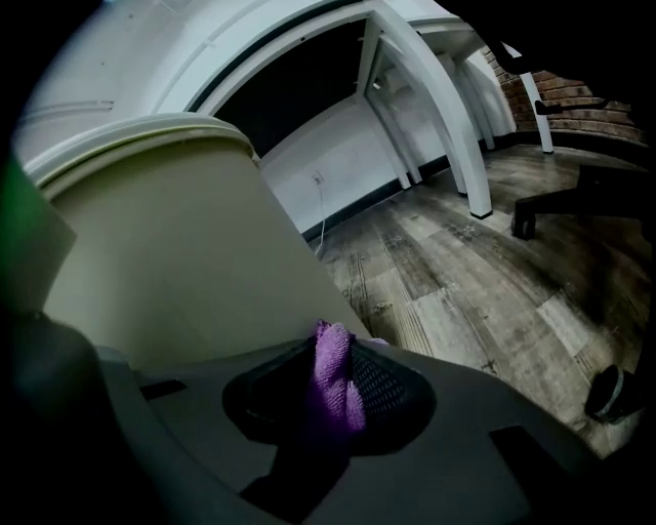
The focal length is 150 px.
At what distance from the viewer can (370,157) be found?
36.18 inches

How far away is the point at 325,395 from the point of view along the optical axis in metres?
0.080

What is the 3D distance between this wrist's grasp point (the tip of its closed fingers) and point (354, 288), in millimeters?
380

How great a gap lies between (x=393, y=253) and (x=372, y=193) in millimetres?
727

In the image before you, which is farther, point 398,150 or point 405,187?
point 405,187

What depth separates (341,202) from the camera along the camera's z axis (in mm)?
1102

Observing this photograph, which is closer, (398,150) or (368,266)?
(368,266)

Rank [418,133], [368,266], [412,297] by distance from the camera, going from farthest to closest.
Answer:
[418,133], [368,266], [412,297]

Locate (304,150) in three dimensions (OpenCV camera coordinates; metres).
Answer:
(-0.178, -0.785, 0.912)

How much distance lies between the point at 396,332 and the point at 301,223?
3.593 feet

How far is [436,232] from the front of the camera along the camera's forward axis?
451mm

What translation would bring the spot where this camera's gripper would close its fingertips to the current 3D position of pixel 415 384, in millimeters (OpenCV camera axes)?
(40, -6, -59)

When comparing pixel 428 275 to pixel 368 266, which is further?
pixel 368 266

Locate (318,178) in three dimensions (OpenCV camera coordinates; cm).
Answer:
(-9.1, -61.3, 101.9)

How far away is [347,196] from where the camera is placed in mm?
1075

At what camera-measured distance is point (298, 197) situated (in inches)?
43.14

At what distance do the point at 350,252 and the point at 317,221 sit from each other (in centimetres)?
60.6

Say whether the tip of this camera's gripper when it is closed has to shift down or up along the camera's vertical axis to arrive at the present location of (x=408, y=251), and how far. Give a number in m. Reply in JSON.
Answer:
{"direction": "up", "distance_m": 0.095}

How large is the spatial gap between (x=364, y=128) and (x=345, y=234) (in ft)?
2.403

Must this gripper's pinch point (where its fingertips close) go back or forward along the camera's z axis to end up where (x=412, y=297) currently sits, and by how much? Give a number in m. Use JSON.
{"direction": "forward", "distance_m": 0.221}

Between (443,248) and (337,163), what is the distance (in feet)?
2.992

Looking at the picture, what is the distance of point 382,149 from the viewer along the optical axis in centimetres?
88.0

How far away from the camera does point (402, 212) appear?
27.99 inches

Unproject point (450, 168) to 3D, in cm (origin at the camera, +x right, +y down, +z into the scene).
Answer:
(84.2, -68.0, 82.9)

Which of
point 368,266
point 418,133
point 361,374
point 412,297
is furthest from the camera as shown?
point 418,133

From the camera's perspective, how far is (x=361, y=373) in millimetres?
82

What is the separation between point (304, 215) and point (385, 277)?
0.921 metres
